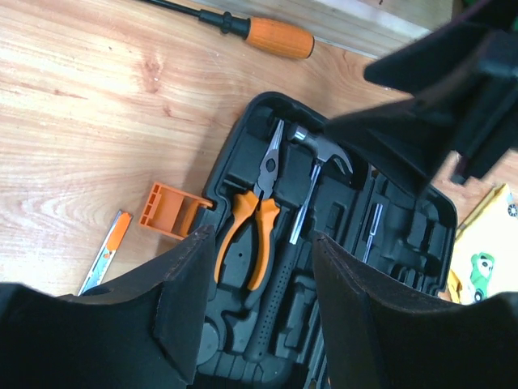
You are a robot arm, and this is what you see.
[request] In a mirrored, selfie-style preview of this shot, which way from the orange latch is the orange gridded handle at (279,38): left or right?
[reply] left
[request] If the goal is to get the orange latch nearer the photo's vertical midline, should I tap its left or right side?
[reply] left
